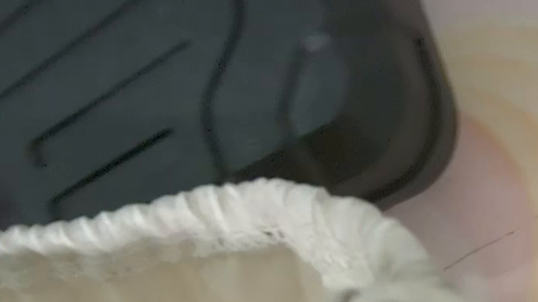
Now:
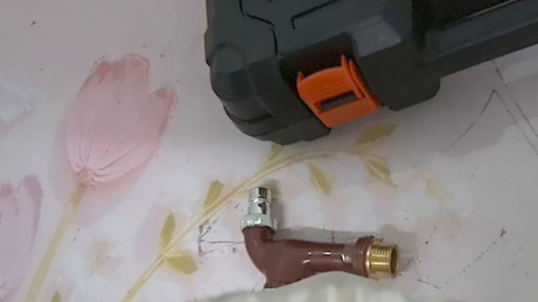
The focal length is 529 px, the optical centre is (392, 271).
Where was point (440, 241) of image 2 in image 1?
out of view
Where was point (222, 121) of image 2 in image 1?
out of view
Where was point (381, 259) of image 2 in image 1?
out of view
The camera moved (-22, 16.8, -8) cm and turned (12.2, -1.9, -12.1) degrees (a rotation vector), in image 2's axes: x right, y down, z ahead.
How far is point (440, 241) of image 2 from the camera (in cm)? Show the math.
Match in image 1: out of view, so can't triangulate
Estimated depth ≈ 32.5 cm
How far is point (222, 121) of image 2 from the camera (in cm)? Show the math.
Match in image 1: out of view, so can't triangulate
Estimated depth ≈ 39.8 cm
